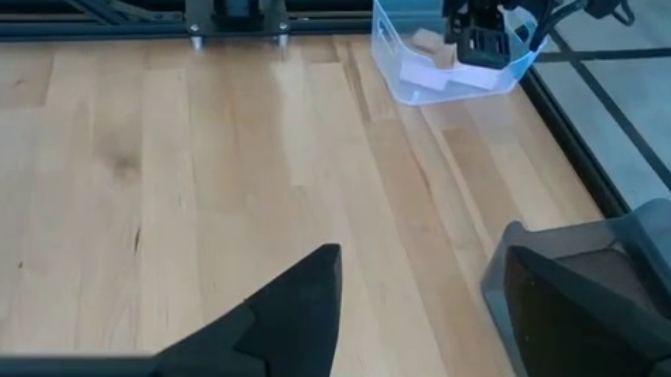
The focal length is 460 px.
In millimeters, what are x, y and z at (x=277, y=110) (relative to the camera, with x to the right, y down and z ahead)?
(-66, -90, 539)

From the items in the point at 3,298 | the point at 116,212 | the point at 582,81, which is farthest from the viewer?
the point at 582,81

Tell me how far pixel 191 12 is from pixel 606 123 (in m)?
1.76

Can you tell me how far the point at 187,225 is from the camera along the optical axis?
17.18 inches

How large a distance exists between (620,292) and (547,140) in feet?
0.69

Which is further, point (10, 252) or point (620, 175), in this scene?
point (620, 175)

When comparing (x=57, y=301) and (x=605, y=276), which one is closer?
(x=57, y=301)

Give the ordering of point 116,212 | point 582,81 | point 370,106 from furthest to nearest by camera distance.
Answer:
point 582,81, point 370,106, point 116,212

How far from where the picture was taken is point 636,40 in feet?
6.94

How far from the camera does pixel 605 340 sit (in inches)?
2.51

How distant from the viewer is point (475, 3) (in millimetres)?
468

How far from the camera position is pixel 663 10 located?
2306mm

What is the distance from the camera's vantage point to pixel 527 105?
0.59 m

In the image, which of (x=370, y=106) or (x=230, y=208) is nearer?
(x=230, y=208)

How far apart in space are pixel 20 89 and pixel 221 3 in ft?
0.79

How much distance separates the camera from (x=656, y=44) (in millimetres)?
2117

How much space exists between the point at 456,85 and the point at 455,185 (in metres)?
0.15

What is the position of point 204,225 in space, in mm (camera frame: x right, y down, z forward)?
(-122, 35, 438)

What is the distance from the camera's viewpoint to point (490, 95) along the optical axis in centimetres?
59.9

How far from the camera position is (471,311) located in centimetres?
41.1

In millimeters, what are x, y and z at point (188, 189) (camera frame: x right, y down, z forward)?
(-143, 2, 461)

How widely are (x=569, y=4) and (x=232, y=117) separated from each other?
1.198 ft

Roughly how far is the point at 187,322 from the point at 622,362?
1.213 ft
